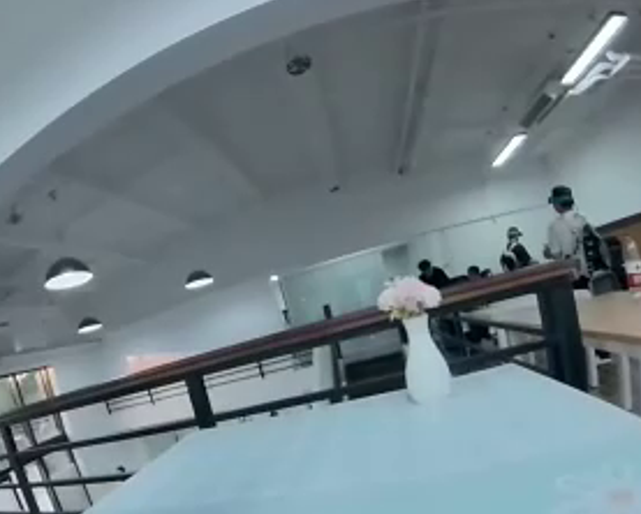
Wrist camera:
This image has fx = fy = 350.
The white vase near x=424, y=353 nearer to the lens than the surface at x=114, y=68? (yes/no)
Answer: yes
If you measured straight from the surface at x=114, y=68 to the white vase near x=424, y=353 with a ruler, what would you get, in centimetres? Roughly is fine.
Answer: Best guess: 155 centimetres.
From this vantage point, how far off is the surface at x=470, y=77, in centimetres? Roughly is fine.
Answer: Roughly 429 centimetres from the viewpoint.
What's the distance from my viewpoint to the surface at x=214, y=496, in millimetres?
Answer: Somewhere near 477 millimetres.
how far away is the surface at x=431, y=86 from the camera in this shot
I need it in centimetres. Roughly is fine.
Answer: I'd say 436 centimetres.
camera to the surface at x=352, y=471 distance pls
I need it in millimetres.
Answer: I'd estimate 485 millimetres.
